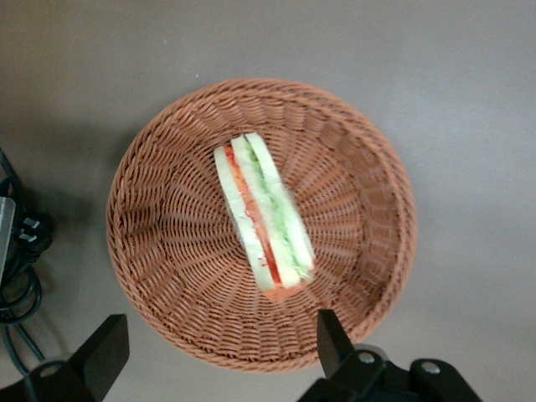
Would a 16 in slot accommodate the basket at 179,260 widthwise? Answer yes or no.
Yes
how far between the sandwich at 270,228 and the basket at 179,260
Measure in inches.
Around 6.2 in, point to point.
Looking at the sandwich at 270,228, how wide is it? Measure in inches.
Approximately 1.9 in.
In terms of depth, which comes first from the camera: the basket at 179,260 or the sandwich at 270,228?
The sandwich is nearer the lens.
